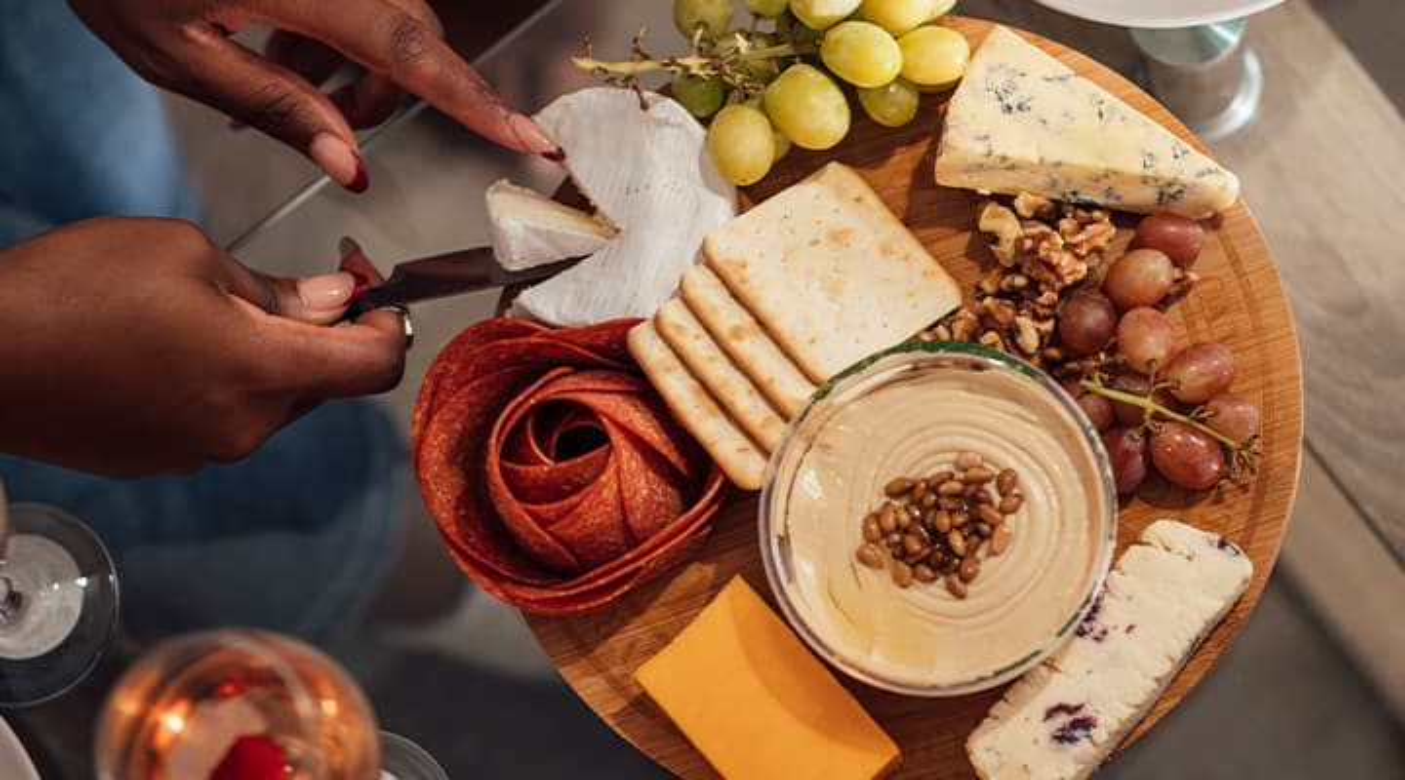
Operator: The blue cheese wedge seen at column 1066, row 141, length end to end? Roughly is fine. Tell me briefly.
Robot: close to 4 in
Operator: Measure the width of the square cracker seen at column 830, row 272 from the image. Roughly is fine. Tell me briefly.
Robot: 3 in or so.
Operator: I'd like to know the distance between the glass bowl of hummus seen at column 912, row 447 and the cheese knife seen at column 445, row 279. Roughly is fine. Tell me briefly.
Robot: Around 7 in.
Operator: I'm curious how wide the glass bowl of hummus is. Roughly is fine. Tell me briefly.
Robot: Around 5 in, I'd say.
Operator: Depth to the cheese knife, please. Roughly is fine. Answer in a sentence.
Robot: That's 32 in.
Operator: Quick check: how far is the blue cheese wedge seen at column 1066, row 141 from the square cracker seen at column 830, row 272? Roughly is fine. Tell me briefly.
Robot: Close to 4 in.
